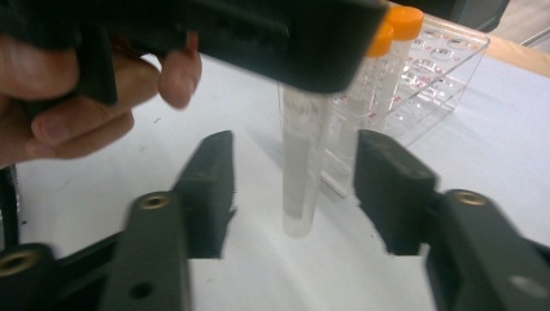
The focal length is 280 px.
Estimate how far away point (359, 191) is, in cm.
9.6
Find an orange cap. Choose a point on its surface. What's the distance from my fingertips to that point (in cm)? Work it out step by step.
Where the fingertips would meet: pixel (297, 171), depth ≈ 11.2 cm
Orange cap: pixel (405, 16), depth ≈ 14.9 cm
Ahead = object depth - fingertip depth = 14.9 - 11.2 = 3.7 cm
Right of the fingertips ≈ 6.1 cm
Down from the fingertips ≈ -8.1 cm
Total distance = sqrt(ahead^2 + right^2 + down^2) = sqrt(3.7^2 + 6.1^2 + (-8.1)^2) = 10.8 cm
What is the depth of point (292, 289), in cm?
17.5
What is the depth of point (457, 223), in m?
0.061
